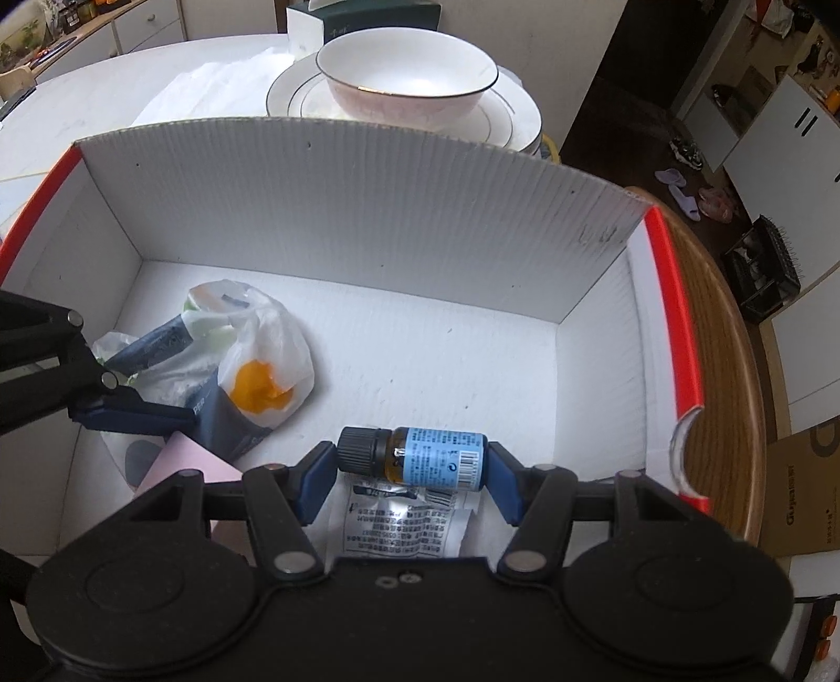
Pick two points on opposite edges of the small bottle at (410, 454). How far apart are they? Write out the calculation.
Real span: about 2.2 cm
Opposite edges: (408, 484), (413, 427)
Span in the image = sqrt((413 - 408)^2 + (484 - 427)^2) = 57 px
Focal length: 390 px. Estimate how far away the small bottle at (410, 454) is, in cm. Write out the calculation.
Distance = focal length * real span / span in the image = 390 * 2.2 / 57 = 15.1 cm
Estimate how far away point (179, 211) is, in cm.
17.1
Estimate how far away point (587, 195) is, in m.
0.138
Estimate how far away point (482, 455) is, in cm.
13.8
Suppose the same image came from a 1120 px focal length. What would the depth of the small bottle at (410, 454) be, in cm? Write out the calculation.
Distance = focal length * real span / span in the image = 1120 * 2.2 / 57 = 43.2 cm
